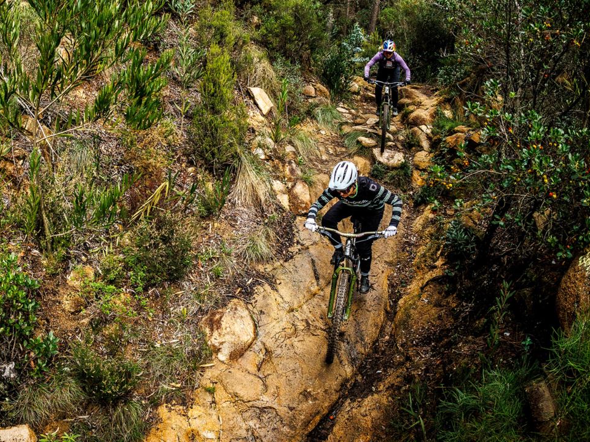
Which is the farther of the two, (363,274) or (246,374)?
(363,274)

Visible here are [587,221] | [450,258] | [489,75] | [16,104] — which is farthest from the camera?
[489,75]

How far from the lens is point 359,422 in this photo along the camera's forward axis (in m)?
5.03

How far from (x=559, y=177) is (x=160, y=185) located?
4855 mm

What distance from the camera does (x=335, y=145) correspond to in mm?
9991

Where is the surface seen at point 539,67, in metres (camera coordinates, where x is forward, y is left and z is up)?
(5.56, -2.85, 1.81)

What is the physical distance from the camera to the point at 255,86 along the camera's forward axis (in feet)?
30.3

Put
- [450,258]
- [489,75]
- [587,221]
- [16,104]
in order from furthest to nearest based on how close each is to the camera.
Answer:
[489,75]
[450,258]
[16,104]
[587,221]

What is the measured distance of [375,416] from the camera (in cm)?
502

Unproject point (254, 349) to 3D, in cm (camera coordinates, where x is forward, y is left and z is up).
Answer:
(570, 55, -169)

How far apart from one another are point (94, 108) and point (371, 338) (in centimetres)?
462

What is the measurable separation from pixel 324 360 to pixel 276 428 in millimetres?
1086

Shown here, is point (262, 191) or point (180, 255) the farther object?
point (262, 191)

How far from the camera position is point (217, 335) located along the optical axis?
220 inches

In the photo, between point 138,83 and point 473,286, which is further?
point 473,286

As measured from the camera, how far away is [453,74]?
12.0 metres

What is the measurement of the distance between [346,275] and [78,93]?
5.10 m

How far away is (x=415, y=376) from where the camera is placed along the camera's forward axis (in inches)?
208

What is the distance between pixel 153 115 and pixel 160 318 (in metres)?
2.57

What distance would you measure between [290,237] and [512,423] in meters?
4.05

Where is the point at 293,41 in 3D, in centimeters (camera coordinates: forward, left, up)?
(1088, 7, 444)

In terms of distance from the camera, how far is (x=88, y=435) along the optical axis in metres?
4.41

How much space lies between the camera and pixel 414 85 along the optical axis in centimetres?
1367
